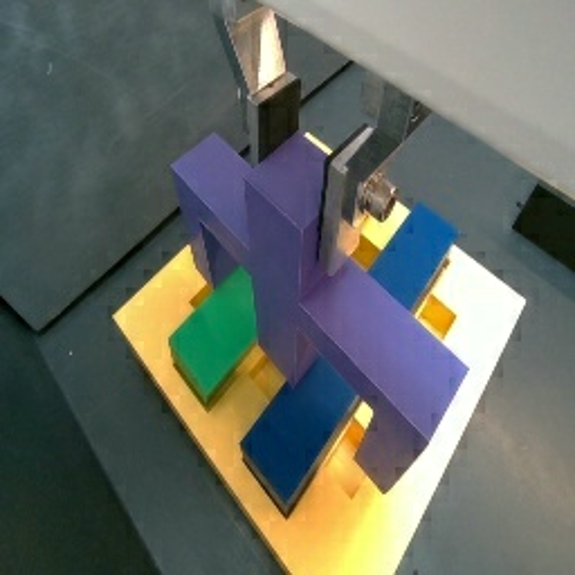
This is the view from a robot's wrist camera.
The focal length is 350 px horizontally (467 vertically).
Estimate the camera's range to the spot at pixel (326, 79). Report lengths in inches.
19.1 in or so.
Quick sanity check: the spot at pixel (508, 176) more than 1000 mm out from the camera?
no
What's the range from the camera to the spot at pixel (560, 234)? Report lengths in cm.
Approximately 34.7 cm.
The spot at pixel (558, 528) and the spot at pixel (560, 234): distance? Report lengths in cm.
Around 21.0 cm, point to point.
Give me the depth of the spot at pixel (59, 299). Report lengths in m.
Around 0.326 m.
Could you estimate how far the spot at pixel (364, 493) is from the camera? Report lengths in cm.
The spot at pixel (364, 493) sits about 21.6 cm away.
